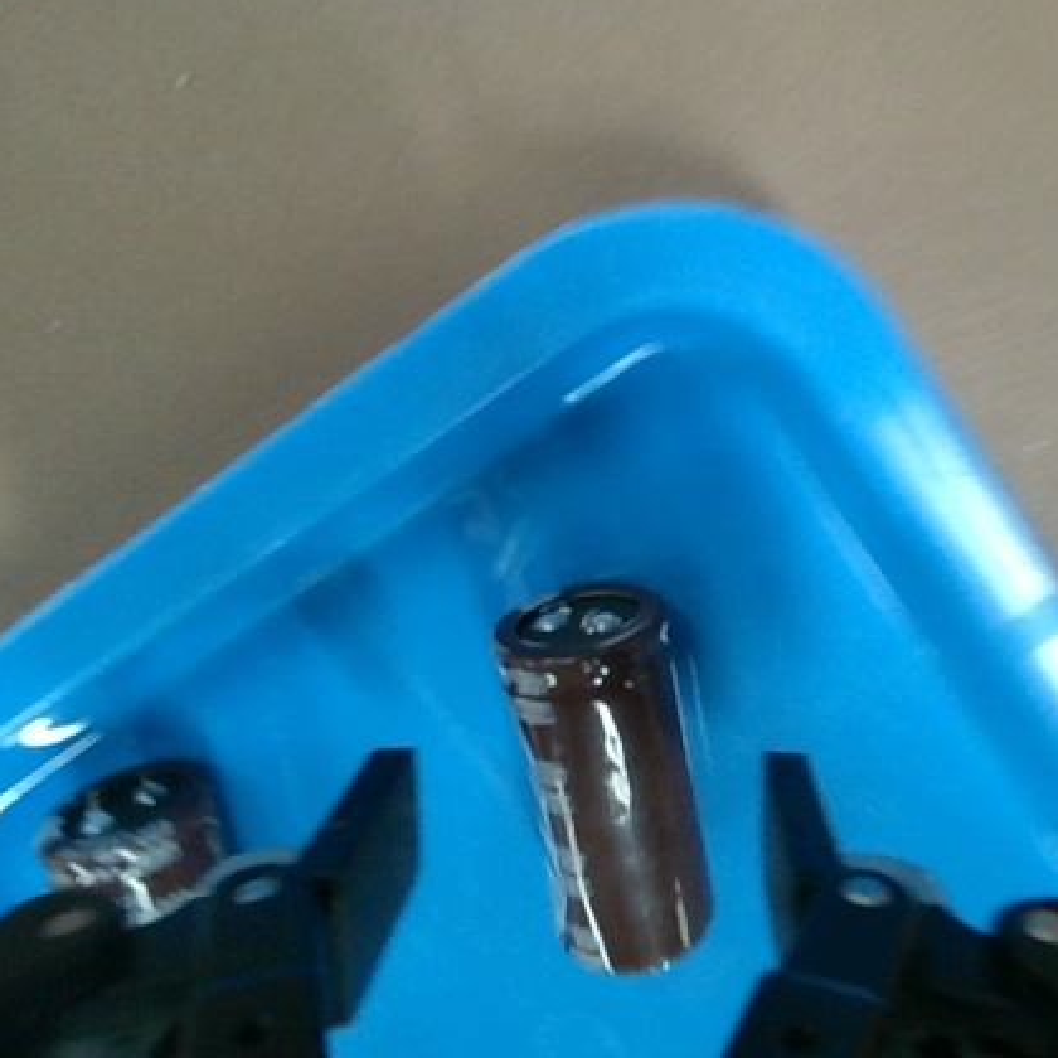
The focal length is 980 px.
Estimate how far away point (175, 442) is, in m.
0.177
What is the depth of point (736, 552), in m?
0.171
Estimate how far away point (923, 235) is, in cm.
15.9
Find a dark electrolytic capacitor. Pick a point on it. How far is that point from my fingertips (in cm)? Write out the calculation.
Where the fingertips would meet: at (586, 833), depth ≈ 16.4 cm
Dark electrolytic capacitor: at (585, 668), depth ≈ 14.8 cm
Forward = object depth - fingertip depth = 14.8 - 16.4 = -1.6 cm
Right of the fingertips ≈ 0.1 cm
Down from the fingertips ≈ -3.1 cm
Total distance = sqrt(forward^2 + right^2 + down^2) = sqrt((-1.6)^2 + 0.1^2 + (-3.1)^2) = 3.5 cm
